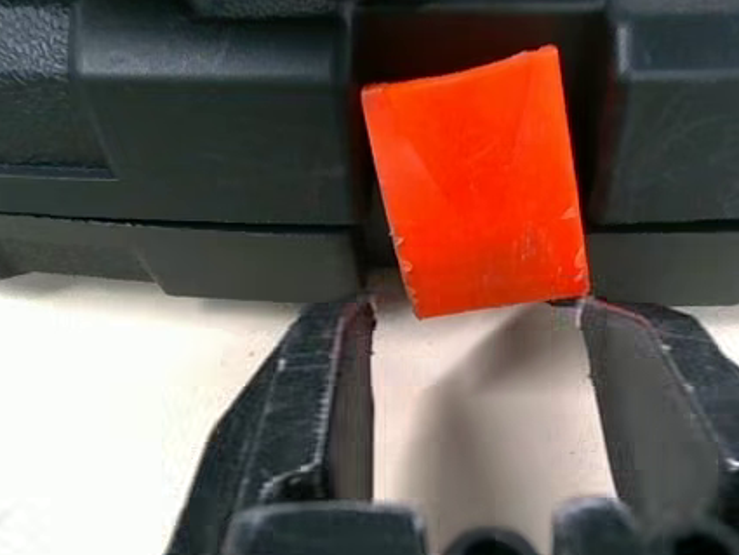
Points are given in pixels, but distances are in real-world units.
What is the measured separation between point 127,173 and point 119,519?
5.5cm

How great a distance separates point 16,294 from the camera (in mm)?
145

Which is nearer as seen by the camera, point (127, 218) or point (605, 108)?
point (605, 108)

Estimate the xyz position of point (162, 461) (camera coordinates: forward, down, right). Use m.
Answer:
(0.118, 0.031, -0.035)

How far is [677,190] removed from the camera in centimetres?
9.4

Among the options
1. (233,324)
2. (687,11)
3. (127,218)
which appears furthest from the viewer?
(233,324)

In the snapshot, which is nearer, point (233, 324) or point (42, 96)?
point (42, 96)

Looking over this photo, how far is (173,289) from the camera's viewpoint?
0.13m

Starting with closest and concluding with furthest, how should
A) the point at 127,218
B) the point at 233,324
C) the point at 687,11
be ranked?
the point at 687,11 → the point at 127,218 → the point at 233,324

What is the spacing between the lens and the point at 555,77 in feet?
0.28

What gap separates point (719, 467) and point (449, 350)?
0.07 meters

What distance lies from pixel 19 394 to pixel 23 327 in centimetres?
1.5

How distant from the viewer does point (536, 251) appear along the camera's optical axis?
93mm

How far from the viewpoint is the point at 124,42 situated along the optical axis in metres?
0.09

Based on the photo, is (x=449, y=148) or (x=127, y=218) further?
(x=127, y=218)

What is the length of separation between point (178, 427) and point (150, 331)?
23 millimetres

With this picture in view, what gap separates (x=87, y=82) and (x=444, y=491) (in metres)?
0.08

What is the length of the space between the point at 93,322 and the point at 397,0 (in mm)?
88

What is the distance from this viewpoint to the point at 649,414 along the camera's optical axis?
0.08 m

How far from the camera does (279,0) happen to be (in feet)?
0.30

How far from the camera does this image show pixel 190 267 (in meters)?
0.12

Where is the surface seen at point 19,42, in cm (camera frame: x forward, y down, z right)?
(9.6, -3.1, -4.6)

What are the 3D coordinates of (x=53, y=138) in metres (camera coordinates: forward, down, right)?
(0.103, -0.020, -0.045)
